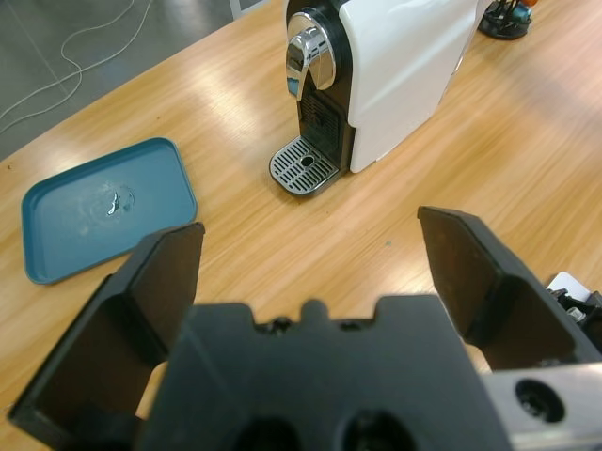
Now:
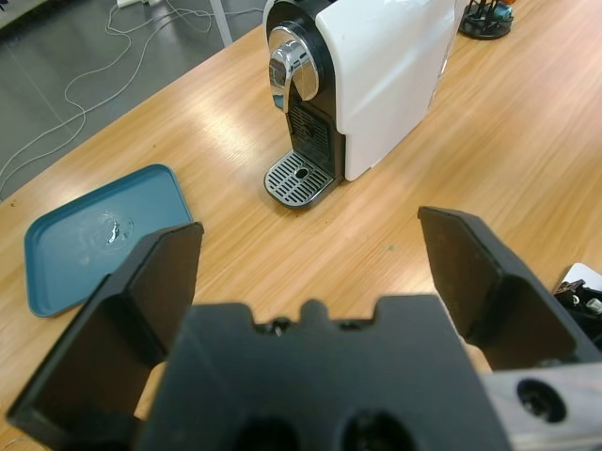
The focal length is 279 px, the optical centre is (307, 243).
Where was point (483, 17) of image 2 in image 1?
[501, 16]
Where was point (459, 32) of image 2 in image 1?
[477, 30]
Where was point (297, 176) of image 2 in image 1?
[303, 163]
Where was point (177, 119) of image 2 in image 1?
[183, 92]
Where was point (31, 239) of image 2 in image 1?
[28, 204]
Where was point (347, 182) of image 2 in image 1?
[351, 174]
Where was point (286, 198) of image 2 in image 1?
[290, 185]
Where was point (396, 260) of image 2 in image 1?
[392, 255]
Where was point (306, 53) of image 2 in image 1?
[325, 41]
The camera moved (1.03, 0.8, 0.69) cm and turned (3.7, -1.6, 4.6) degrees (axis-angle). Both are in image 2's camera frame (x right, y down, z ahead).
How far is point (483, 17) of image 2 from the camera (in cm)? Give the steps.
In image 1: (501, 16)
Lens distortion: too large to triangulate
Estimated depth ≈ 50.2 cm
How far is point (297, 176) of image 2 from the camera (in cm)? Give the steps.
In image 1: (303, 163)
Lens distortion: small
Corrected for the turn = (303, 163) rotated by (-3.7, 1.6, -4.6) degrees = (305, 182)
Disparity in x = 305 - 297 = 8 px, too small to triangulate
Estimated depth ≈ 39.2 cm
